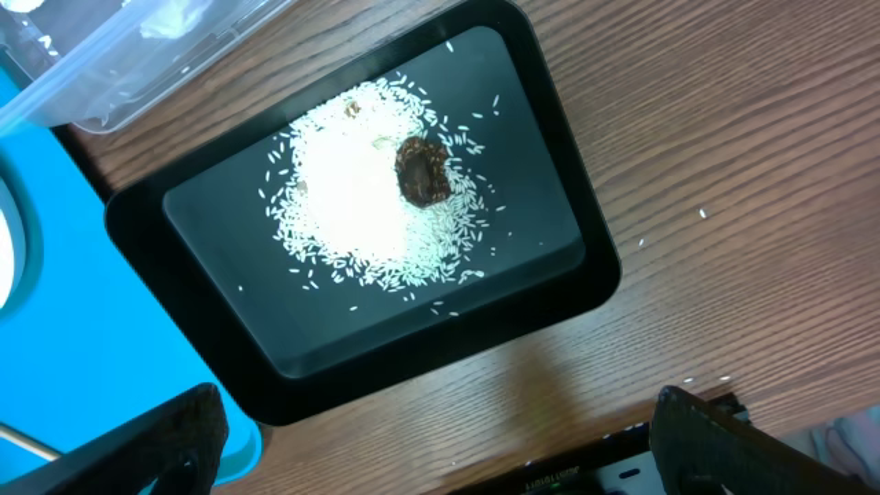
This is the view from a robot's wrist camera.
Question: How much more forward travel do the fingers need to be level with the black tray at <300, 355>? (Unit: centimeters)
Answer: approx. 20.3 cm

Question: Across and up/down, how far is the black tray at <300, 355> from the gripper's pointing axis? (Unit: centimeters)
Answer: left: 10.5 cm, then down: 14.7 cm

